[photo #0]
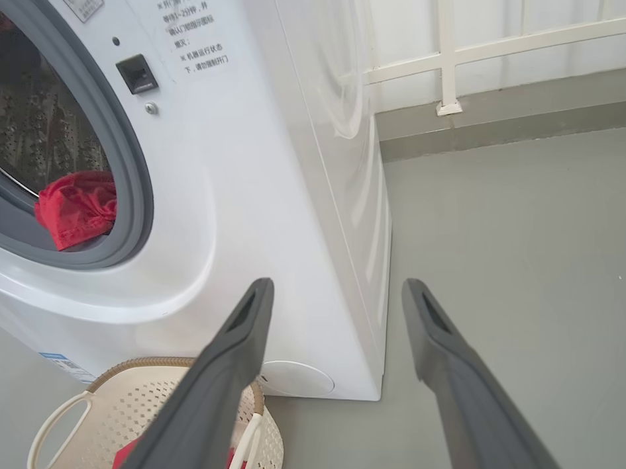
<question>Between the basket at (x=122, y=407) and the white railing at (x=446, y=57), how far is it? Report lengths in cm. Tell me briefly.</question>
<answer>roughly 114.0 cm</answer>
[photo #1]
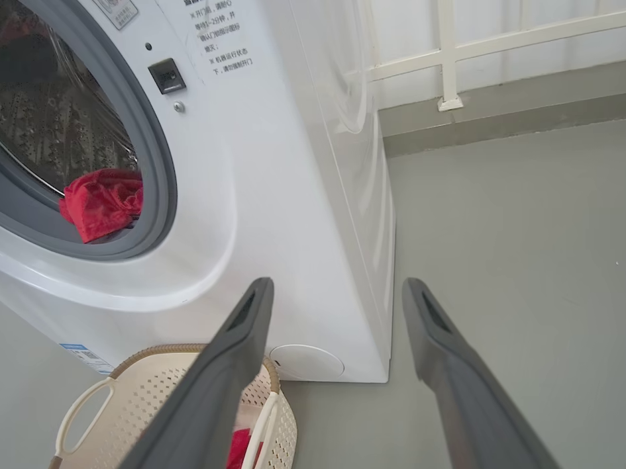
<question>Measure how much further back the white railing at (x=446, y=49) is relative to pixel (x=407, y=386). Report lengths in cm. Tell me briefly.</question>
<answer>Roughly 50.9 cm farther from the camera.</answer>
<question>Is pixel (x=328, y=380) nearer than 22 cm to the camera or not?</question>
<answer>no</answer>
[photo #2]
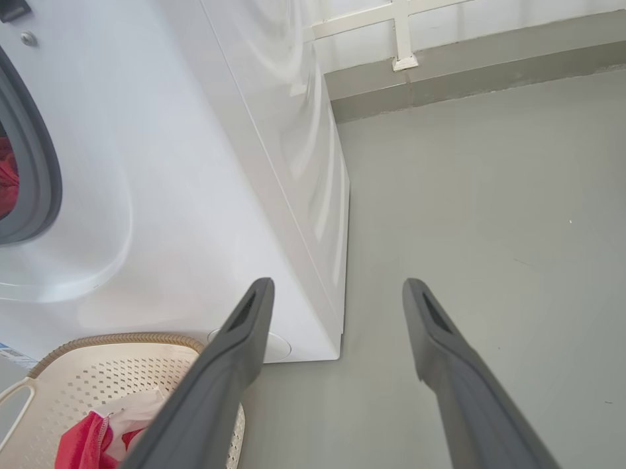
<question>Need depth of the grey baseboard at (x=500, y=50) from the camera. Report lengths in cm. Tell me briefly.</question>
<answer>Close to 92.5 cm.</answer>
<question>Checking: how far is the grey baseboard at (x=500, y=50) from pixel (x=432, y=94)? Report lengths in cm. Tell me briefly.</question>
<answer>Looks like 22.9 cm.</answer>
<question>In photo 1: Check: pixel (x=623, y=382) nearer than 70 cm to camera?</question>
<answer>yes</answer>
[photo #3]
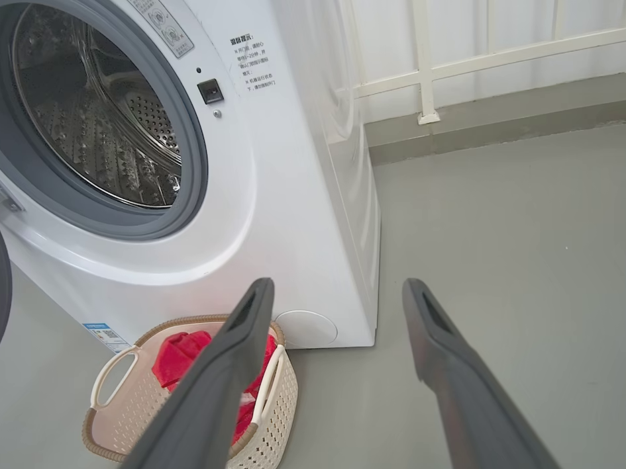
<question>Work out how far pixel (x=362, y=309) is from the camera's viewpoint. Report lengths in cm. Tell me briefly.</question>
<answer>50.6 cm.</answer>
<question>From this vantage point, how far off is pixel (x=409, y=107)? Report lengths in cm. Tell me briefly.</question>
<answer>123.7 cm or so.</answer>
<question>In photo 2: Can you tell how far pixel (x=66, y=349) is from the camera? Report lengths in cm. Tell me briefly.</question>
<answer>Somewhere near 44.5 cm.</answer>
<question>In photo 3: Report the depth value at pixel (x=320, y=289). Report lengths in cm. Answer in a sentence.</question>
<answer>That's 48.9 cm.</answer>
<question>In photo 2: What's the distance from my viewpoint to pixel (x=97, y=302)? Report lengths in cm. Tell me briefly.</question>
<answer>Somewhere near 38.4 cm.</answer>
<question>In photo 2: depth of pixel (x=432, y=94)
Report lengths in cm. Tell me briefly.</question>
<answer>Depth: 93.4 cm.</answer>
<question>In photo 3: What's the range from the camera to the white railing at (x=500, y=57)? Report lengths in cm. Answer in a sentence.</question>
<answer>It's 107.8 cm away.</answer>
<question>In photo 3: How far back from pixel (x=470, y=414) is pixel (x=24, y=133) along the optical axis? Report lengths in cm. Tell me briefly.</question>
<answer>Something like 45.1 cm.</answer>
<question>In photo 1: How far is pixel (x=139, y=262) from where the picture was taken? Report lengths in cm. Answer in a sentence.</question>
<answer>Its depth is about 41.7 cm.</answer>
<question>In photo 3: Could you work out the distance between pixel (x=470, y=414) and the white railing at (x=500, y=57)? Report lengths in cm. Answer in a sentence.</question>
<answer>I'd say 132.4 cm.</answer>
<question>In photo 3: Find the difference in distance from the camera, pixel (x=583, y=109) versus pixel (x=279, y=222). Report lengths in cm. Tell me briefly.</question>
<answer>Around 53.8 cm deeper.</answer>
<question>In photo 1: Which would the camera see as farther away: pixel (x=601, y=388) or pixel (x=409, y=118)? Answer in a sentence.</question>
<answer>The farther one is pixel (x=409, y=118).</answer>
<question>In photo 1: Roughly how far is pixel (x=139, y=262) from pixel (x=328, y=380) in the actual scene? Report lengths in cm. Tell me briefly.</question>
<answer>Somewhere around 31.3 cm.</answer>
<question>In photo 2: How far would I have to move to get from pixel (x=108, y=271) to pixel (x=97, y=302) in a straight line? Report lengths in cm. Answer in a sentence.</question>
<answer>That's roughly 6.1 cm.</answer>
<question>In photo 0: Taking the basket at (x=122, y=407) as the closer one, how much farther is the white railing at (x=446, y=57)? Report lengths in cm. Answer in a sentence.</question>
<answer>My estimate is 48.7 cm.</answer>
